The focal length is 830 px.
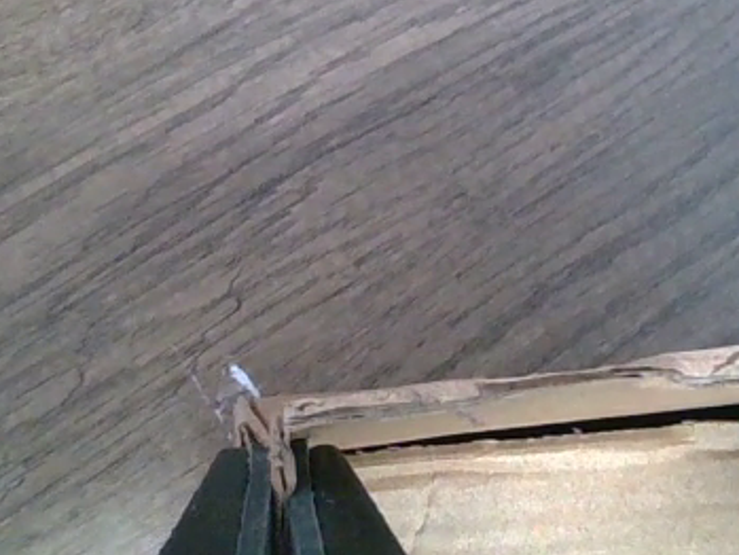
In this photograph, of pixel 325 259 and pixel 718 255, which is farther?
pixel 718 255

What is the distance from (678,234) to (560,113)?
48mm

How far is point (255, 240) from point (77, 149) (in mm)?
56

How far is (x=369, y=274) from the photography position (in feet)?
0.754

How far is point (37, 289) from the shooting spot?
21.3 centimetres

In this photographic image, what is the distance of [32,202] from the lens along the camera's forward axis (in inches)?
8.57

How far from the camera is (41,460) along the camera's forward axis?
205 millimetres

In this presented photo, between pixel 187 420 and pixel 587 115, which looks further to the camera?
pixel 587 115

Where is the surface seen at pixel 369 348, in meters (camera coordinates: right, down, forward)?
(-0.001, 0.018, 0.226)

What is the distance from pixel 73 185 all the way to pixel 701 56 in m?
0.193

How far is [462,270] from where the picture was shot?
0.770 feet

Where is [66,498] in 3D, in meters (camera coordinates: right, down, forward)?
(-0.075, 0.055, 0.205)

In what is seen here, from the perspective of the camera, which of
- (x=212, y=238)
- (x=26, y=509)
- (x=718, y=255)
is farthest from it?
(x=718, y=255)

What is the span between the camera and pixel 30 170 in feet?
0.720

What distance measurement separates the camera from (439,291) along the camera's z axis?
0.232 m

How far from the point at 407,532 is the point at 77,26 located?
0.177m

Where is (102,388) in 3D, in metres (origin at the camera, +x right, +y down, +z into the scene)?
(-0.069, 0.029, 0.211)

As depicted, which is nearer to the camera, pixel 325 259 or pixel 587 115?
pixel 325 259

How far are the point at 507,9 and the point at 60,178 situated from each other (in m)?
0.143

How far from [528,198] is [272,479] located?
17.1 centimetres

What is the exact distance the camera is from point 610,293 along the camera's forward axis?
0.788 feet

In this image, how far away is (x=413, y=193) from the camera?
237 millimetres

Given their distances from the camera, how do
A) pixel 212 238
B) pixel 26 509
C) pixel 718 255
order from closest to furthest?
pixel 26 509
pixel 212 238
pixel 718 255
